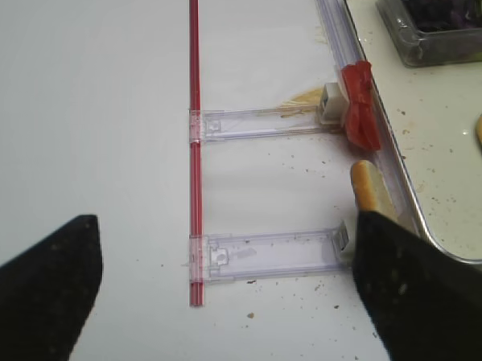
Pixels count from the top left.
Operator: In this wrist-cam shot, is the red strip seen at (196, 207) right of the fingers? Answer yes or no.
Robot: No
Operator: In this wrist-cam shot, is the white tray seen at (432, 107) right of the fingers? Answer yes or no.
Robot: Yes
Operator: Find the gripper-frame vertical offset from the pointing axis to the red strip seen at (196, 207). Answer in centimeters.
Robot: Move 11.1 centimeters down.
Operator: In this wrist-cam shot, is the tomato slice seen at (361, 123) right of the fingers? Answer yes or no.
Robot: Yes
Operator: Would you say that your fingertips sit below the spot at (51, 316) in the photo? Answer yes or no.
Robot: No.
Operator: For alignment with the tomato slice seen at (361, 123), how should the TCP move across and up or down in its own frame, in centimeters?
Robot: You'd move 12.2 centimeters right and 3.6 centimeters down.
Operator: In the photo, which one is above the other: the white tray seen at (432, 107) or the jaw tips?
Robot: In the photo, the white tray seen at (432, 107) is above the jaw tips.
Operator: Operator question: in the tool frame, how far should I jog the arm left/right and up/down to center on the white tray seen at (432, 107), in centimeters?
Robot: Go 21.2 centimeters right and 3.7 centimeters down.
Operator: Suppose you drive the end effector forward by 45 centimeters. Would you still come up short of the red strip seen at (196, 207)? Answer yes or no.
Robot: No
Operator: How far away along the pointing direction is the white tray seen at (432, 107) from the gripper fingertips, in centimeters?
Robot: 28.6 centimeters along the approach axis.
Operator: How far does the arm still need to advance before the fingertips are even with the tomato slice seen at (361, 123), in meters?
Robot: Approx. 0.231 meters.
